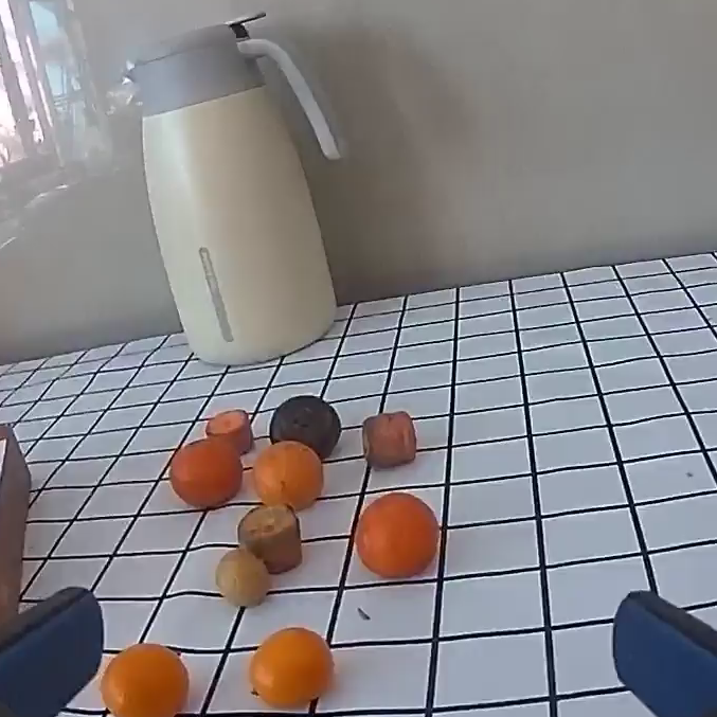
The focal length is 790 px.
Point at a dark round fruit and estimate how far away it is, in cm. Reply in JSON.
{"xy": [306, 419], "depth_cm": 45.6}
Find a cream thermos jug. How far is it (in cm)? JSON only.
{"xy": [223, 176], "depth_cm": 57.0}
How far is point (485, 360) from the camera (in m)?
0.508
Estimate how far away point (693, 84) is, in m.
0.608
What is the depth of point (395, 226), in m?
0.709
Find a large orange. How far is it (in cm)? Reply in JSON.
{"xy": [394, 530], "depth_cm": 34.4}
